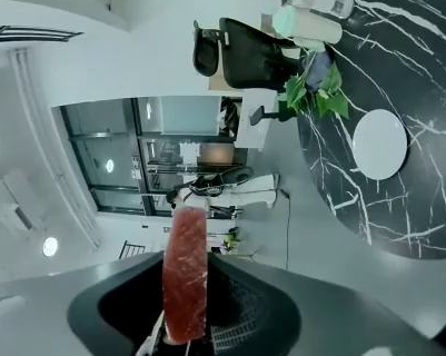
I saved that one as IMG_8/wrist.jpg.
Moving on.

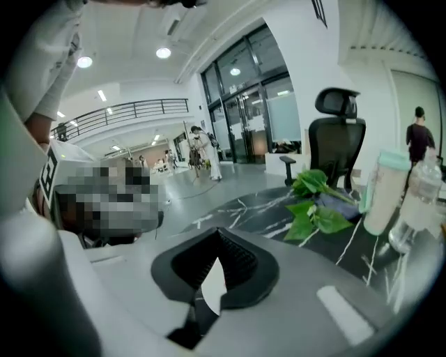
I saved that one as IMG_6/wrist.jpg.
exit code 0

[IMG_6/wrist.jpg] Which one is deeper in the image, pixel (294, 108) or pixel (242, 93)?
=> pixel (242, 93)
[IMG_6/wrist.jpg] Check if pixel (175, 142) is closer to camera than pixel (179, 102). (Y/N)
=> N
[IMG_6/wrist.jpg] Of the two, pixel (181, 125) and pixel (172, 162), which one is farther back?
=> pixel (172, 162)
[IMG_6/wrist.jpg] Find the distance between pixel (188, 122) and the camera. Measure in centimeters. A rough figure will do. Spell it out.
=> four hundred ninety-eight centimetres
